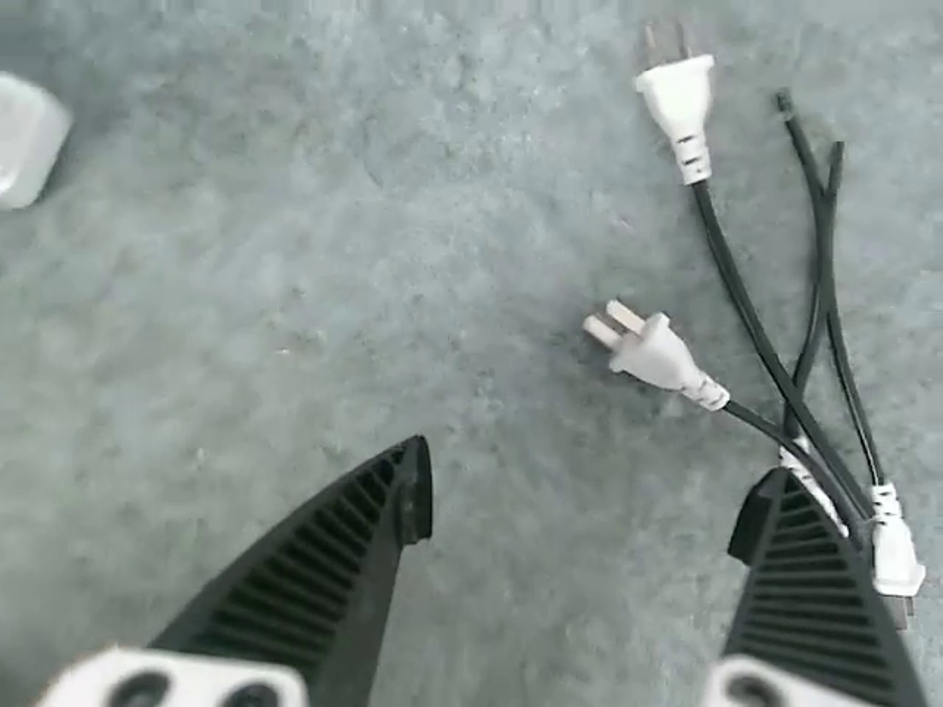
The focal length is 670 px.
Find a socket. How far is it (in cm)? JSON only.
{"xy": [27, 140], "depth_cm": 18.3}
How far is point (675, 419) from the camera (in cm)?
24.1
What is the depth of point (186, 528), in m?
0.210
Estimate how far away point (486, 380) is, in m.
0.226
